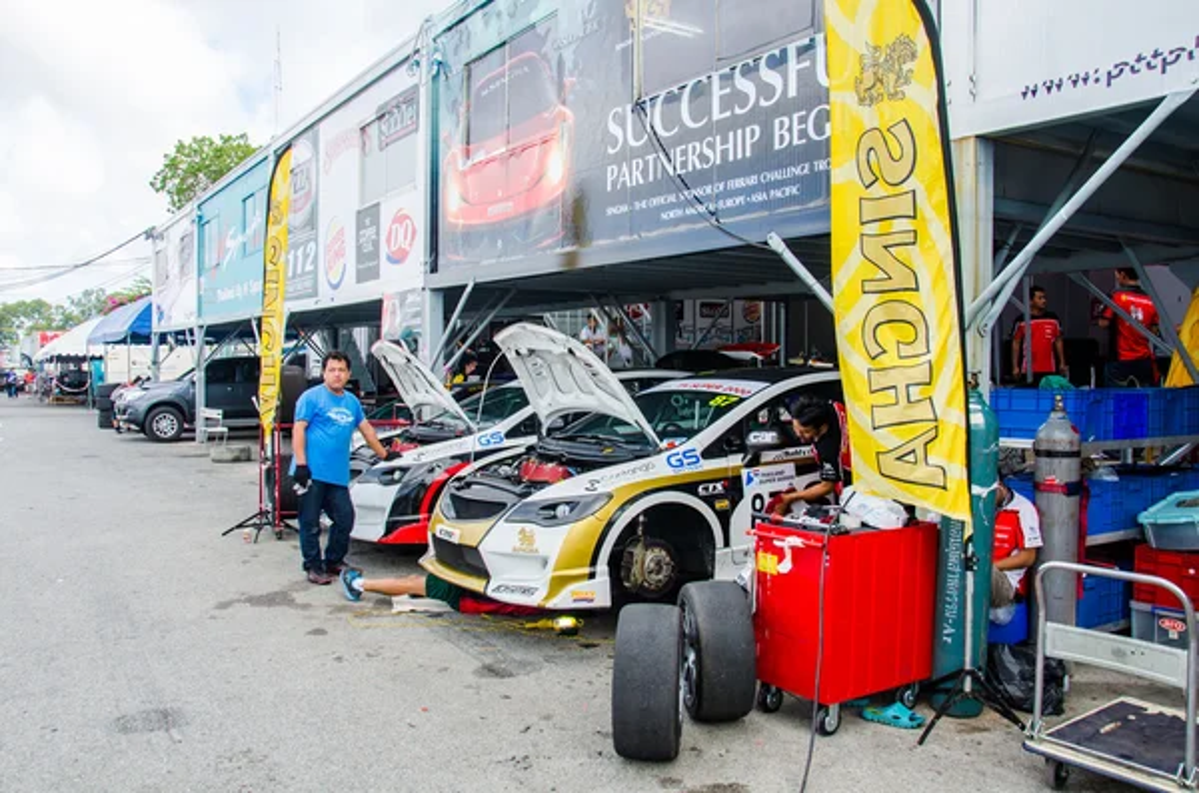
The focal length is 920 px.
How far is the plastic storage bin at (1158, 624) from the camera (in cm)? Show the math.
Edge pixels: (1130, 620), (1186, 629)
Physical size ≈ 32.3 cm
Size in pixels = √((1186 - 1130)² + (629 - 620)²) = 57 px
Depth = focal length · physical size / size in pixels = 920 · 32.3 / 57 = 521.3 cm
